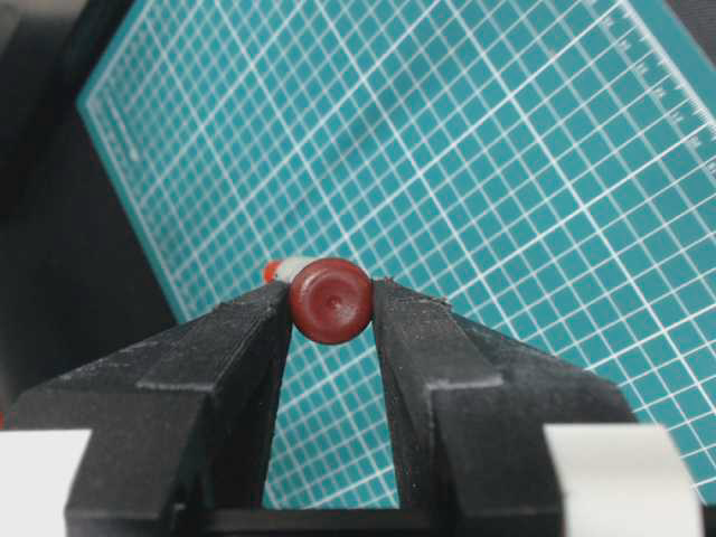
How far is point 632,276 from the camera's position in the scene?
24.3 centimetres

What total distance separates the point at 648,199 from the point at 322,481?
0.209 metres

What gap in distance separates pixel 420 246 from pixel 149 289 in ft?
0.664

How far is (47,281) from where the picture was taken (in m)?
0.512

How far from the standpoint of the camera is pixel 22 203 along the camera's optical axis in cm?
52.0

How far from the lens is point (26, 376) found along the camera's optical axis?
1.804ft

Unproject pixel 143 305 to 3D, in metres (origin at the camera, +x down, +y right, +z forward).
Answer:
(0.026, -0.124, 0.438)

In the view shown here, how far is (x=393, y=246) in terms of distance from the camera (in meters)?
0.307

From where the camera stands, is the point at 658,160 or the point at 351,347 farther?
the point at 351,347

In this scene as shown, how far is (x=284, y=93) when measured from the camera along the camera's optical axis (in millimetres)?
338

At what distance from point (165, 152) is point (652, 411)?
28.6 cm

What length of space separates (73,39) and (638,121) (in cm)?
32.9

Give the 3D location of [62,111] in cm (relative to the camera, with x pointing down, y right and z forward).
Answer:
(-10.0, -18.6, 46.6)

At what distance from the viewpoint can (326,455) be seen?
35.2 cm

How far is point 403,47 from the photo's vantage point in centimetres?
29.1

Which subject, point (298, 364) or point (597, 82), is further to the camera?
point (298, 364)

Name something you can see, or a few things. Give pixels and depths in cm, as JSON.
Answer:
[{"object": "cap", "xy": [332, 303], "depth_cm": 15.3}]

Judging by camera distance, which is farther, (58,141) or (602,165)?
(58,141)
